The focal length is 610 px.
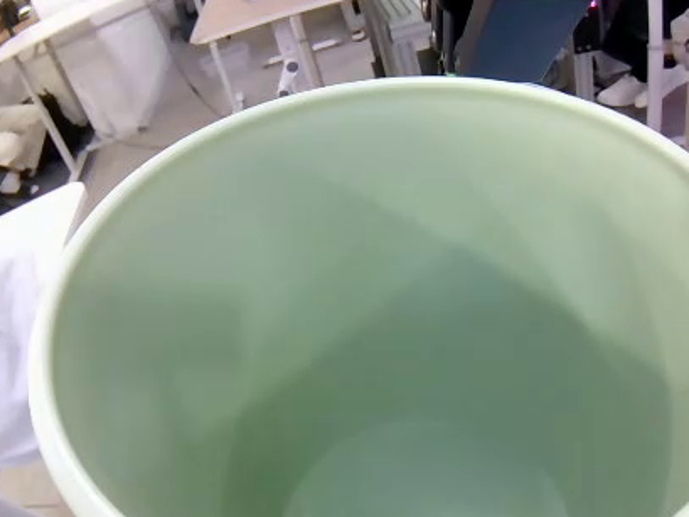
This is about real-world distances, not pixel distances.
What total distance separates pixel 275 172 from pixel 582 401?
0.08 m

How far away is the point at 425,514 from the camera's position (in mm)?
157

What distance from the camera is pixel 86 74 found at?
3.30 metres

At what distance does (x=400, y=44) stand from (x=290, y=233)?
1.66 meters

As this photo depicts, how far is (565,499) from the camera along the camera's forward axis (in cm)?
12.8

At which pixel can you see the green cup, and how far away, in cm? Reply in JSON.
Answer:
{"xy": [410, 391], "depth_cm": 13.9}

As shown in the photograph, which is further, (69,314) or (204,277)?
(204,277)

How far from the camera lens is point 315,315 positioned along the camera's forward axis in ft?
0.42

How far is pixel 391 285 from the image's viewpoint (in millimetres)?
126

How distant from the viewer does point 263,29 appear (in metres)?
4.20

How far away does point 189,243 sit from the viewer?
0.11 meters

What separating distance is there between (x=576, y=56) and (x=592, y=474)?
188.0 centimetres

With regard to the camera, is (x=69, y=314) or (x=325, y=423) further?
(x=325, y=423)

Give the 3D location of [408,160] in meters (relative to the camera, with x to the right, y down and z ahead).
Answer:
(0.012, -0.019, 0.114)

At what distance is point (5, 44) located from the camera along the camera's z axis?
2.77 metres

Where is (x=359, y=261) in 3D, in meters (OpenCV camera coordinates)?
(0.003, 0.001, 0.124)

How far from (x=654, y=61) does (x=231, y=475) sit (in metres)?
2.27

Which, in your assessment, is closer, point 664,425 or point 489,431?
point 664,425
